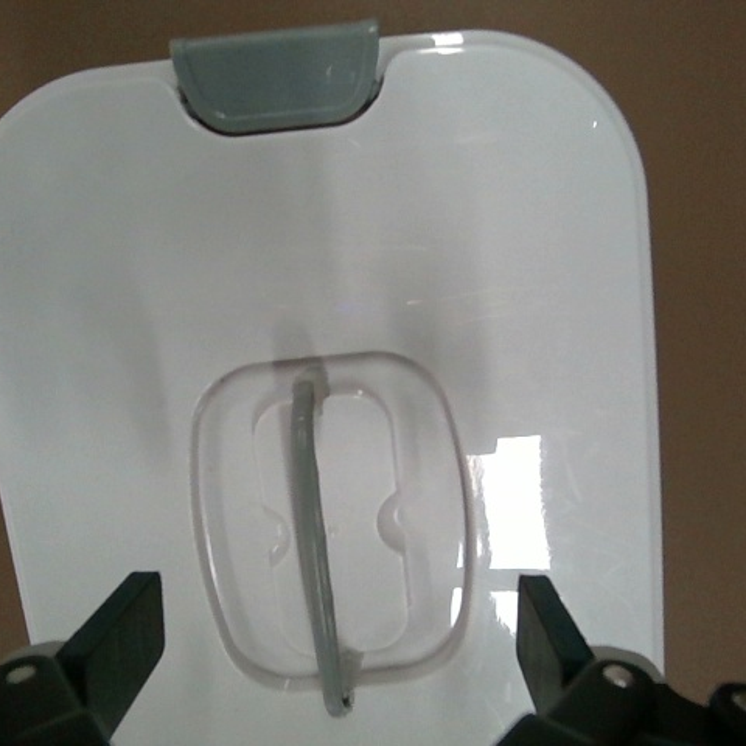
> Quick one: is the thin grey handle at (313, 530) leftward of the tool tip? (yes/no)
yes
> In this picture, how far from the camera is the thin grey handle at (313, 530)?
Estimated at 8.9 inches.
